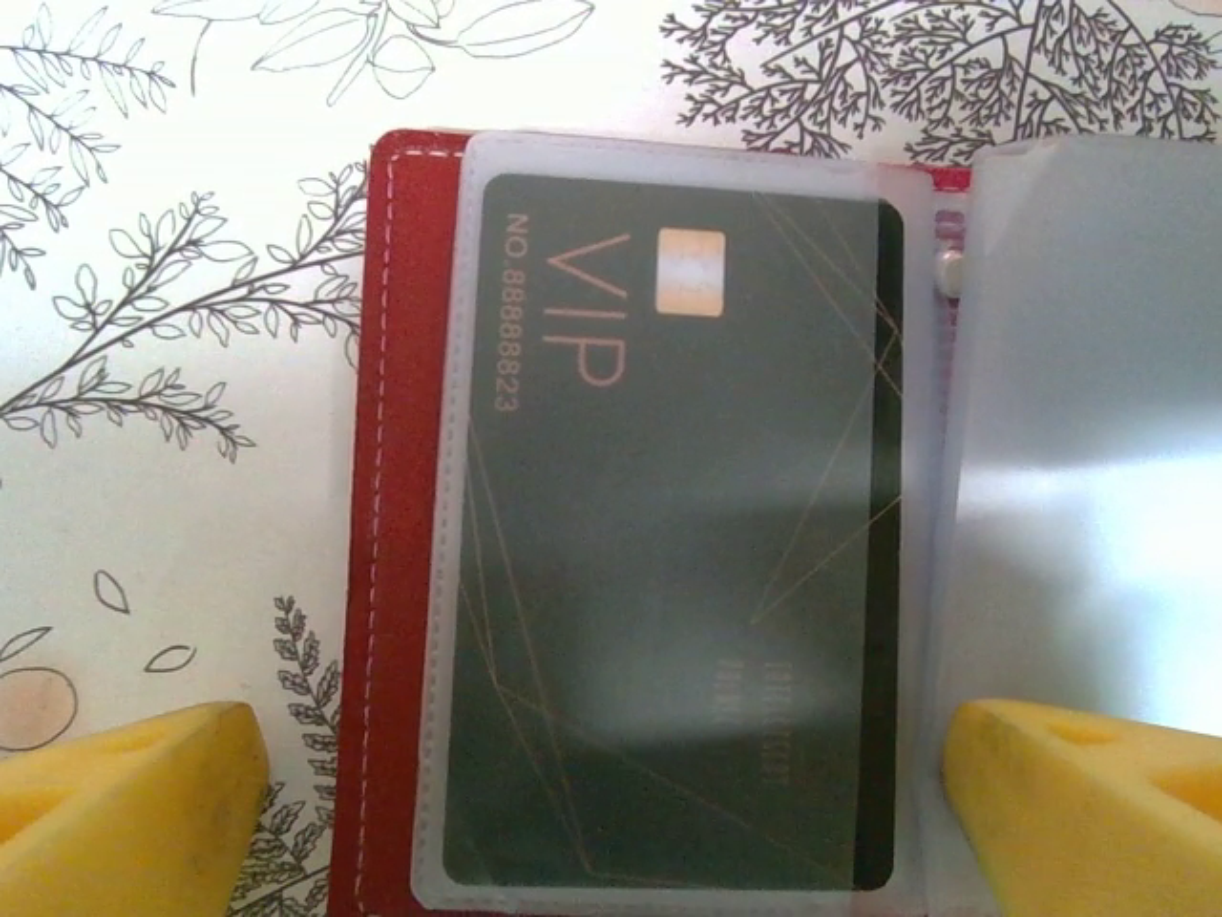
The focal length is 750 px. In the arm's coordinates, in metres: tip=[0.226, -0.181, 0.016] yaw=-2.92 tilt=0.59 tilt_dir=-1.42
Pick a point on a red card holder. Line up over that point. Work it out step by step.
Red card holder: at (377, 575)
Going straight down, the gripper lands at: (631, 732)
Gap right in the image ≈ -0.033 m
Gap up in the image ≈ 0.021 m
Image right, in the arm's axes = (cos(yaw), sin(yaw)) = (cos(-2.92), sin(-2.92)) = (-0.976, -0.220)
Image up, in the arm's axes = (-sin(yaw), cos(yaw)) = (0.220, -0.976)
Move = gap right × image right + gap up × image up = -0.033 × (-0.976, -0.220) + 0.021 × (0.220, -0.976) = (0.037, -0.013) m
Goal = tip + move = (0.226, -0.181) + (0.037, -0.013) = (0.263, -0.194) m
Length of the move = √(0.037² + (-0.013)²) = 0.039 m
Already lined up (within 0.02 m)? 0.039 ≥ 0.02, so no
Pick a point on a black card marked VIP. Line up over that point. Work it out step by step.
Black card marked VIP: at (671, 533)
Going straight down, the gripper lands at: (631, 732)
Gap right in the image ≈ 0.005 m
Gap up in the image ≈ 0.025 m
Image right, in the arm's axes = (cos(yaw), sin(yaw)) = (cos(-2.92), sin(-2.92)) = (-0.976, -0.220)
Image up, in the arm's axes = (-sin(yaw), cos(yaw)) = (0.220, -0.976)
Move = gap right × image right + gap up × image up = 0.005 × (-0.976, -0.220) + 0.025 × (0.220, -0.976) = (0.001, -0.026) m
Goal = tip + move = (0.226, -0.181) + (0.001, -0.026) = (0.227, -0.207) m
Length of the move = √(0.001² + (-0.026)²) = 0.026 m
Already lined up (within 0.02 m)? 0.026 ≥ 0.02, so no
